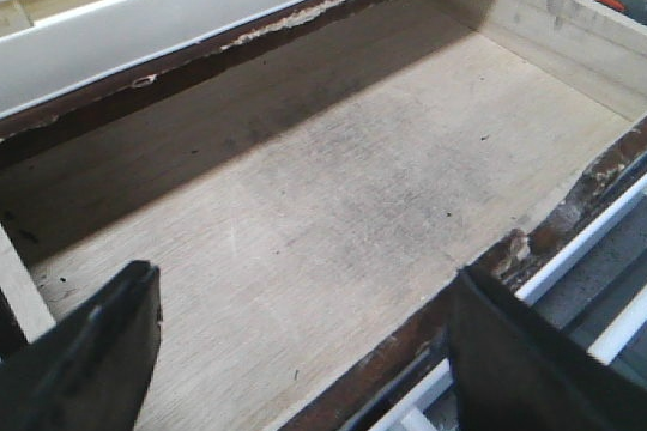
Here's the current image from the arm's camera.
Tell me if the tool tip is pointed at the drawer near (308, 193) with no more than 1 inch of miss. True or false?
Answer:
false
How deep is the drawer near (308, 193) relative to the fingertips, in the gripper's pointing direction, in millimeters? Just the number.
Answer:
161
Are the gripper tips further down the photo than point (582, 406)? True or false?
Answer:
false
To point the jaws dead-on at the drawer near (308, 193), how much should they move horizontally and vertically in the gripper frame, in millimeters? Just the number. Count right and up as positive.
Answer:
(3, -54)
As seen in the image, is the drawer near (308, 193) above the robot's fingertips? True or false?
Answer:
true
